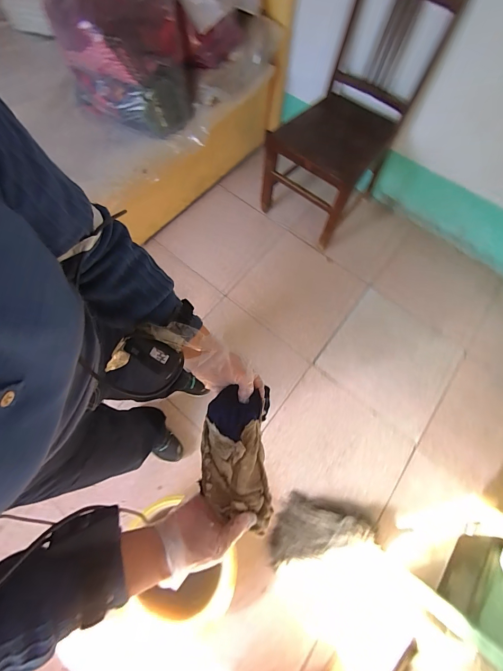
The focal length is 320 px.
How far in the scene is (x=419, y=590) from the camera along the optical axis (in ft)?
3.135

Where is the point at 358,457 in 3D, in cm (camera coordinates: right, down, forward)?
(39.5, 42.7, 128.8)

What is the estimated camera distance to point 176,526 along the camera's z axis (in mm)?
432

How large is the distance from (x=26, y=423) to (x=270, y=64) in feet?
5.403

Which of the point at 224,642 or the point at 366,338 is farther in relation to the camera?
the point at 366,338

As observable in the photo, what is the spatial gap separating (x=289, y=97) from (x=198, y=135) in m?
0.616

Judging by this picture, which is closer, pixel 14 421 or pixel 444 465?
pixel 14 421

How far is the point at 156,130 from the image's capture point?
3.711 feet

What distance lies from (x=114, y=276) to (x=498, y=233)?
170.1cm

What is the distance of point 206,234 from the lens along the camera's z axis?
151.9 centimetres

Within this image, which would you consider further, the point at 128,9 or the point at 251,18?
the point at 251,18

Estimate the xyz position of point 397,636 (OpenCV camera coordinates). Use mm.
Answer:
(373, 748, 967)

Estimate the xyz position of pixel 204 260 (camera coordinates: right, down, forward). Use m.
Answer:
(-0.227, -0.381, 1.479)

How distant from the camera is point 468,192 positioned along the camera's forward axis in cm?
137.8

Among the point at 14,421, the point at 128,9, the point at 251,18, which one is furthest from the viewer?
the point at 251,18

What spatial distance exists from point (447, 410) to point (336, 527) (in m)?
0.630

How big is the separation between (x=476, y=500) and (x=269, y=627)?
81.0 centimetres

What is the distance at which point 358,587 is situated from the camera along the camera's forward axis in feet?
3.504

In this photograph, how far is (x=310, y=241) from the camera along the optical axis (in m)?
1.541

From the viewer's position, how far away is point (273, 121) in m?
1.540

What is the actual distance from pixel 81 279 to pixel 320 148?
130.6cm

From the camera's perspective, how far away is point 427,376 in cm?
135.7

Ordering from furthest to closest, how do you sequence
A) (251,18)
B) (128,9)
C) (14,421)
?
(251,18) → (128,9) → (14,421)
